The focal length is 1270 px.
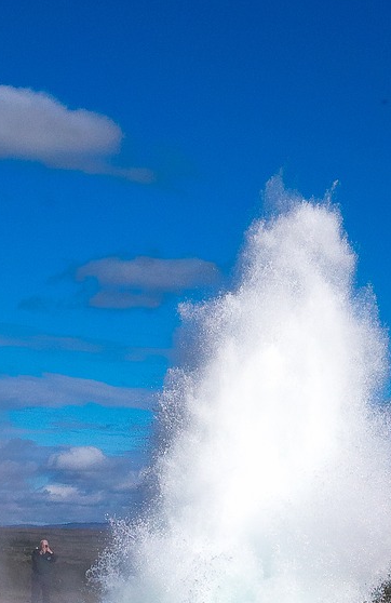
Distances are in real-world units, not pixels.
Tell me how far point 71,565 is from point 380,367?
27816 mm

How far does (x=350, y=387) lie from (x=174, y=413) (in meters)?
2.40

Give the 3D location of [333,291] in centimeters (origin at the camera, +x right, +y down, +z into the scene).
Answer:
(189, -13, 1750)

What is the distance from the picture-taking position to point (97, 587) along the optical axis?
16905 mm

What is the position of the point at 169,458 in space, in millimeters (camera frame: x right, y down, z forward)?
(-329, 1979, 16252)

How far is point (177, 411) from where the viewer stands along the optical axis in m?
16.5

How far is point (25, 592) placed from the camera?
103ft

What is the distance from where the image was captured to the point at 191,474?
52.7ft

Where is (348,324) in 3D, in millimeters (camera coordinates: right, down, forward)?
(2084, 322, 17369)

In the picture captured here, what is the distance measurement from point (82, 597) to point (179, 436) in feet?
46.2

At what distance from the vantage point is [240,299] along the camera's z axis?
56.3 feet

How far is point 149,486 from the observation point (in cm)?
1624

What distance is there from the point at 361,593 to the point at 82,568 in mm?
27853

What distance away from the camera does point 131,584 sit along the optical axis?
15464 millimetres

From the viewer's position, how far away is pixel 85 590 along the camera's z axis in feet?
106

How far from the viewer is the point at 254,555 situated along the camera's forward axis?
1594 centimetres
